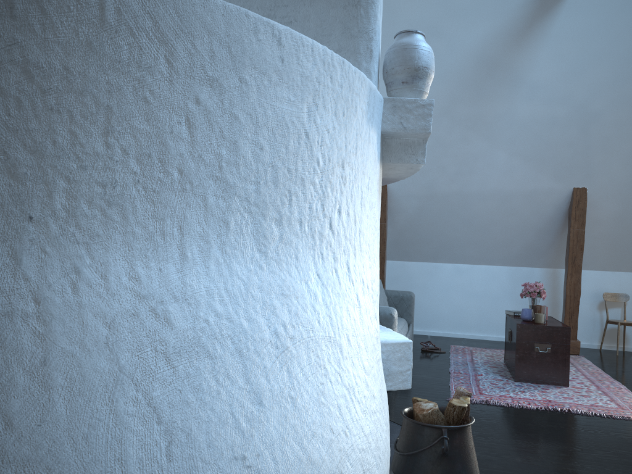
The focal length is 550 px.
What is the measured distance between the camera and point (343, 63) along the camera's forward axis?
164cm

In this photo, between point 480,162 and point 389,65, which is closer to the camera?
point 389,65

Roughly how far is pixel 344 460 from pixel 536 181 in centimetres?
557

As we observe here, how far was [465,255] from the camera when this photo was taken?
7.00 m

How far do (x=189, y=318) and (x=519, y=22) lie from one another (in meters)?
5.06

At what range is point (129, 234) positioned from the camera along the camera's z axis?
1.15 m

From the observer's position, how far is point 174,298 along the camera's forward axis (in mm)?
1145

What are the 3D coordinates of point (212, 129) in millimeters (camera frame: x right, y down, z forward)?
(-243, -252, 1279)

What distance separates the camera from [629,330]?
21.7 feet

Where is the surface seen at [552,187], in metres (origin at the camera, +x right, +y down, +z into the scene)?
(2.65, -0.56, 6.14)

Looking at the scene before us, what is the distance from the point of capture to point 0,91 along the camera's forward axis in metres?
1.06

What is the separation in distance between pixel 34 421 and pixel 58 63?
685 millimetres

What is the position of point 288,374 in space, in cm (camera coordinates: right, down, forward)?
(-6, 31, 125)

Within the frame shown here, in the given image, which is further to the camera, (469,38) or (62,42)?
(469,38)

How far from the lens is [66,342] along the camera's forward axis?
100 centimetres

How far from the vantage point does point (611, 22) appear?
196 inches

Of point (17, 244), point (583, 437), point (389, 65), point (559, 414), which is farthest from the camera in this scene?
point (559, 414)

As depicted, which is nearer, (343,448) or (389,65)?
(343,448)

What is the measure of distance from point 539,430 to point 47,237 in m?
3.12

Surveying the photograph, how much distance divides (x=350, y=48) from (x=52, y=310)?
1465mm

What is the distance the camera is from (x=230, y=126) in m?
1.31

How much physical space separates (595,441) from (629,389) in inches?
66.7

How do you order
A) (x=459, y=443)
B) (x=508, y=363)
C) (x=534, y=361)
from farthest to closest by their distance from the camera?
(x=508, y=363)
(x=534, y=361)
(x=459, y=443)
